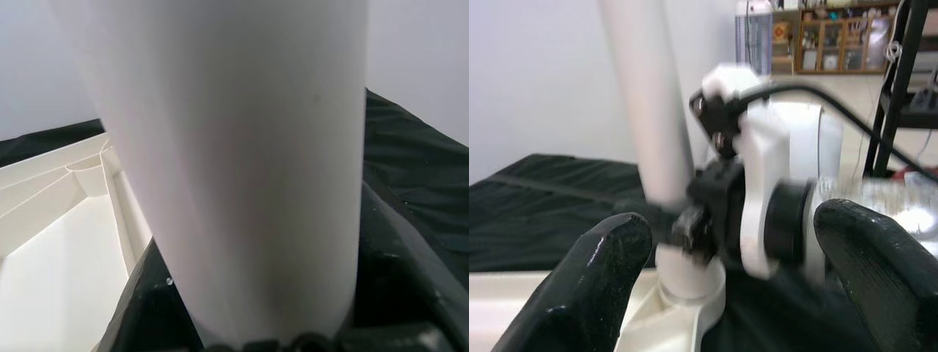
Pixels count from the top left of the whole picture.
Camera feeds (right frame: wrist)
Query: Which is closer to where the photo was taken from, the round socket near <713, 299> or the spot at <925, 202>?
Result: the spot at <925, 202>
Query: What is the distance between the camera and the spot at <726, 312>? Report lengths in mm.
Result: 251 millimeters
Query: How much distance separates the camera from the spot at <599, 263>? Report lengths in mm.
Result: 67 millimeters
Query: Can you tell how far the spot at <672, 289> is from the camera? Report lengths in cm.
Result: 23.5 centimeters
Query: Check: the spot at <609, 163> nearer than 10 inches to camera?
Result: no
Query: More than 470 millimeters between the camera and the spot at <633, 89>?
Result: no
